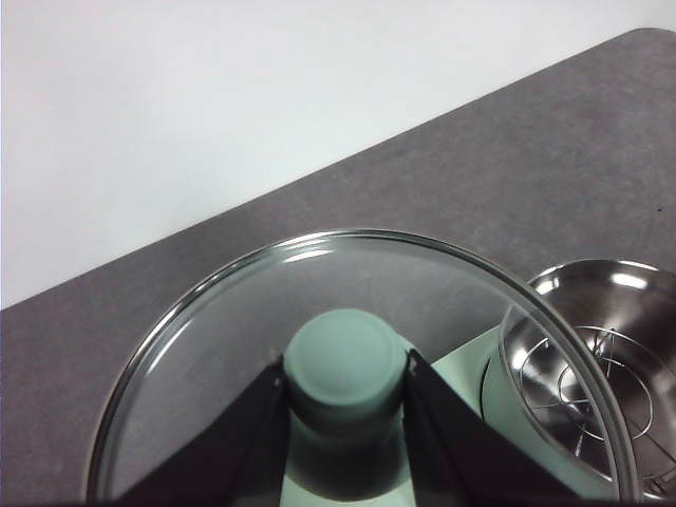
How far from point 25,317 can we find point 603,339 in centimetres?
55.0

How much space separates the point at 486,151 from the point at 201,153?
1.166ft

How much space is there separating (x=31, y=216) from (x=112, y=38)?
0.191 metres

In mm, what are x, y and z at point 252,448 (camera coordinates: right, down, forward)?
(-16, 34, 85)

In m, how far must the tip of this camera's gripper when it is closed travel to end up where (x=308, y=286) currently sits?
0.074

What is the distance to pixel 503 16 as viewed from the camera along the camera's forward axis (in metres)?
0.620

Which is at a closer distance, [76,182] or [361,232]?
[361,232]

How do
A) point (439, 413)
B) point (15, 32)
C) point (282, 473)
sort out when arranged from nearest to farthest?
point (439, 413) < point (282, 473) < point (15, 32)

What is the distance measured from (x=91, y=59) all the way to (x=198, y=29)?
0.095 metres

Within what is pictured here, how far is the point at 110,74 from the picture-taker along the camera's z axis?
421 mm

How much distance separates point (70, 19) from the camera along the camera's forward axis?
37.8 centimetres

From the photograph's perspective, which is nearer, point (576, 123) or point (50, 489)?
point (50, 489)

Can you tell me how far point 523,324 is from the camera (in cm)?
31.8

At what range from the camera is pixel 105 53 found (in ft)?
1.338

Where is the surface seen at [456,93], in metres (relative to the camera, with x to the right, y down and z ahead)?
(0.154, -0.223, 0.668)

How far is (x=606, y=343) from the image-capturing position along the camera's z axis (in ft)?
1.149

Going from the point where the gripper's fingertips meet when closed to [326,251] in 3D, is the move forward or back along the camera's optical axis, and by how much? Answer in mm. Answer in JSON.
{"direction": "forward", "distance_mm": 71}

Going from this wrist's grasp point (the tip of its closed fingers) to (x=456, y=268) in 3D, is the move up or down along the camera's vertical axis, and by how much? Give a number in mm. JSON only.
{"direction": "up", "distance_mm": 24}

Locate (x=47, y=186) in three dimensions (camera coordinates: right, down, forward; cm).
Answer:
(-28.3, -6.4, 45.6)

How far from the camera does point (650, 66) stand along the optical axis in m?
0.722

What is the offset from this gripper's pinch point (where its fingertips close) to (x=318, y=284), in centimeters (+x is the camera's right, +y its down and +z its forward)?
(-1.2, -1.7, 7.1)

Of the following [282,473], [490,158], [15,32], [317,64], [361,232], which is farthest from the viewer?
[490,158]

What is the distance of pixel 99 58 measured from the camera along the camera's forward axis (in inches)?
16.06

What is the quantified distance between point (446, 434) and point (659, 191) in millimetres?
605

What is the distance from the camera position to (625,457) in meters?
0.138

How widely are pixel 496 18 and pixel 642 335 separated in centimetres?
45.1

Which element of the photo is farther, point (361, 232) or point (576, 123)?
point (576, 123)
